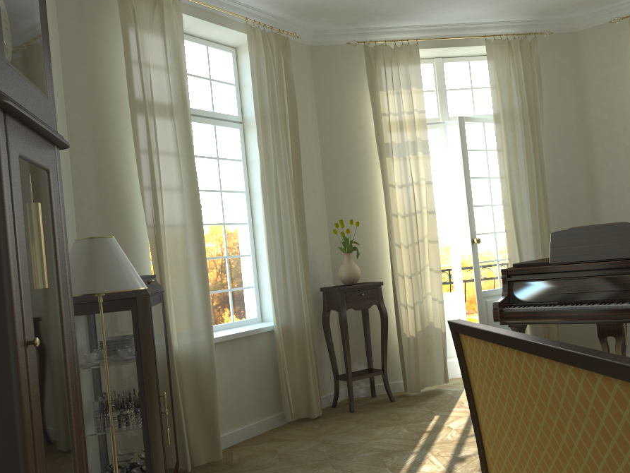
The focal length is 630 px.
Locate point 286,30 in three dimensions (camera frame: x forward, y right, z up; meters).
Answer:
(5.88, -0.26, 1.92)

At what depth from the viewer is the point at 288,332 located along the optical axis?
5.35m

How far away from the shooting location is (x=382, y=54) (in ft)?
20.0

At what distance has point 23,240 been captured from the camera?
156 cm

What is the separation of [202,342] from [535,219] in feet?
11.9

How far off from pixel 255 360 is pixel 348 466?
140 centimetres

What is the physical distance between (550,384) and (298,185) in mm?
4050

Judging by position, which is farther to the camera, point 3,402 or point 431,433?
point 431,433

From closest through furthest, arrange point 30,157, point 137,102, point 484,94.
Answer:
1. point 30,157
2. point 137,102
3. point 484,94

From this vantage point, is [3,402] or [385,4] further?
[385,4]

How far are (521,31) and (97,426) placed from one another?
558 centimetres

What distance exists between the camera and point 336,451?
14.6ft

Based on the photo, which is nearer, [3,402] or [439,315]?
[3,402]

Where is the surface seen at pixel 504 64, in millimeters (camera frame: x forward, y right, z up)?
(6279, 1895, 1721)

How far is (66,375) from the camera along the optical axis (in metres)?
1.83

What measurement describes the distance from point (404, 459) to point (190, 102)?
3327 mm

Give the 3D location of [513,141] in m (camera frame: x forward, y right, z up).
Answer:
(6.23, 1.98, 0.94)

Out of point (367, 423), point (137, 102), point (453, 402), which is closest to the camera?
point (137, 102)

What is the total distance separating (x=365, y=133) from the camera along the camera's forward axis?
6249 millimetres

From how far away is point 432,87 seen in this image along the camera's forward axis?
6684 millimetres

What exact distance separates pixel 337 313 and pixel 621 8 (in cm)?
414

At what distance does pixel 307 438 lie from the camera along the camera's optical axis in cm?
484

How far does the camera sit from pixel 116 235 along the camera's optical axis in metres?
4.27
